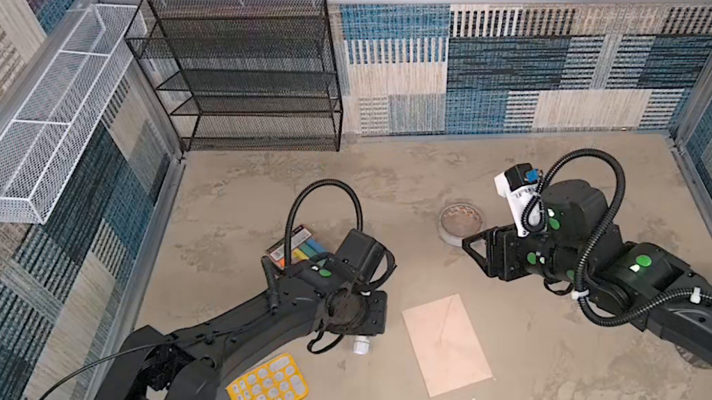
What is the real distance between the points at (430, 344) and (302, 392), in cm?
22.6
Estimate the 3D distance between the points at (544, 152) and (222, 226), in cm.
72.1
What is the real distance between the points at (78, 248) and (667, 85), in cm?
120.5
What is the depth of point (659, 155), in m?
1.199
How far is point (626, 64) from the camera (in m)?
1.122
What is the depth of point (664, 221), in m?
1.079
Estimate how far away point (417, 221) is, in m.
1.083
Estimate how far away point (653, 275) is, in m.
0.541
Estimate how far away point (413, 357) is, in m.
0.899
